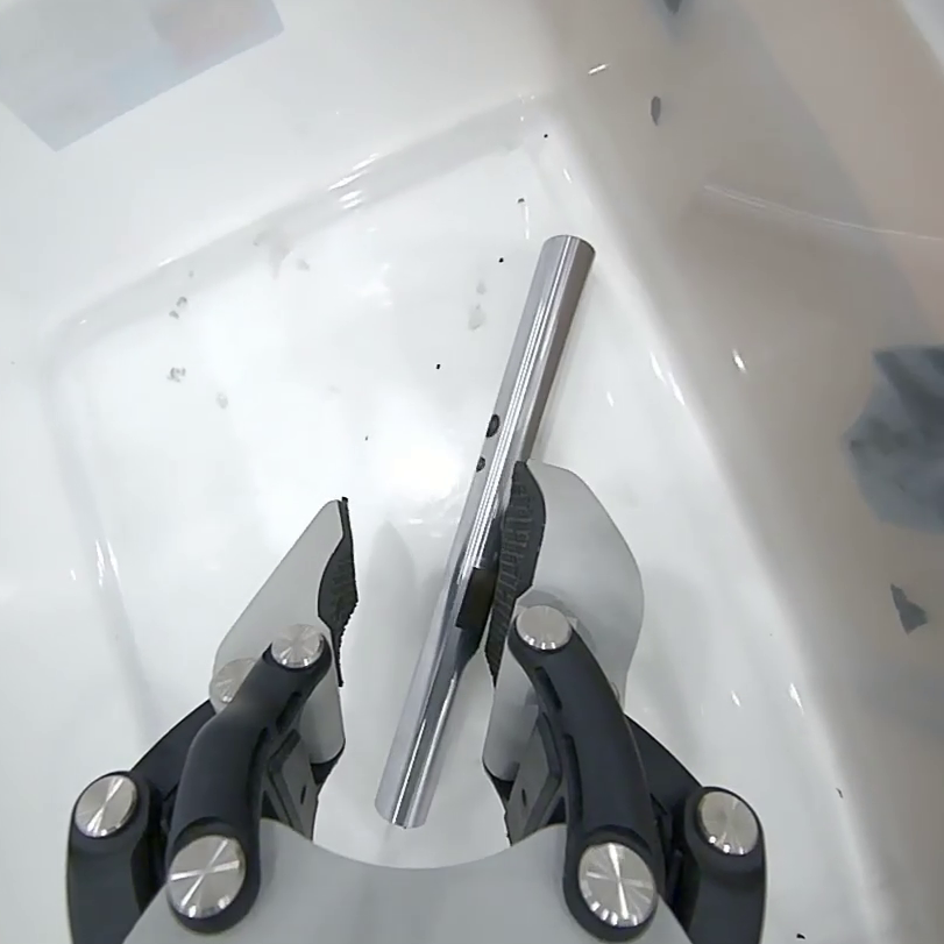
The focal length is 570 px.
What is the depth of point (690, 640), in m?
0.138
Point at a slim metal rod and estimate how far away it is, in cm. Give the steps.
Location: (495, 456)
Opposite edges: (399, 826), (576, 238)
Span in the image = sqrt((576 - 399)^2 + (826 - 238)^2) = 614 px
True span ≈ 15.8 cm
Depth = focal length * true span / span in the image = 570 * 15.8 / 614 = 14.7 cm
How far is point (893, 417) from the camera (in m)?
0.080
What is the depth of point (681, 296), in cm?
13.5
